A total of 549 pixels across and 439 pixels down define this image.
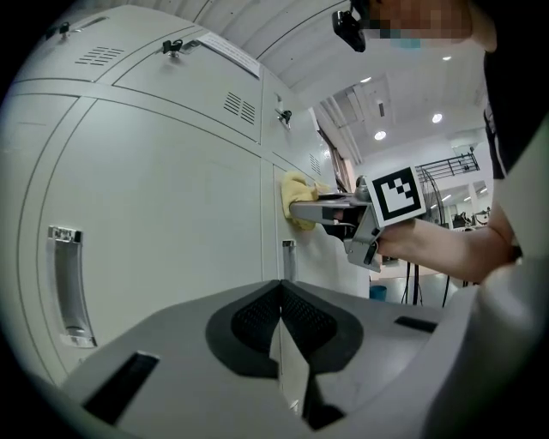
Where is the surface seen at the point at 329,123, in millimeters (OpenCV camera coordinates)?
(1569, -2822, 3170)

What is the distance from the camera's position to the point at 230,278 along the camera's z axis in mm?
144

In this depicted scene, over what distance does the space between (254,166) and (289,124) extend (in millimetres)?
245

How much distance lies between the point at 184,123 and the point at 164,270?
0.580 feet

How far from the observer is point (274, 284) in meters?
0.097

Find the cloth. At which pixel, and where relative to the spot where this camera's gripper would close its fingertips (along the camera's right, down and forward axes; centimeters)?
[297,194], offset (2.8, -9.7, 11.3)

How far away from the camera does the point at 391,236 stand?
14.5 centimetres

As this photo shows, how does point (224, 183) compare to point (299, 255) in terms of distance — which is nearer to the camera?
point (224, 183)

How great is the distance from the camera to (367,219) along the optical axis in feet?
0.474

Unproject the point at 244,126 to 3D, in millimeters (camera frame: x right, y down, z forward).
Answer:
(-59, -168, 201)

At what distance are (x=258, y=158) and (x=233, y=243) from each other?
0.153 meters

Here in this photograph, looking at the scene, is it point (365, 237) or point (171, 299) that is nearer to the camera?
point (171, 299)

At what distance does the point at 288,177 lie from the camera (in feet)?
0.748

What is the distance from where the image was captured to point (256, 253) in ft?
0.585

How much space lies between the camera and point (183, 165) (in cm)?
12.3

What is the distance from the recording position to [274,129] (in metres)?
0.272

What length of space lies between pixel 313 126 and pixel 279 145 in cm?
38.7

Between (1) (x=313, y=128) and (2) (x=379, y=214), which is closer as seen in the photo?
(2) (x=379, y=214)
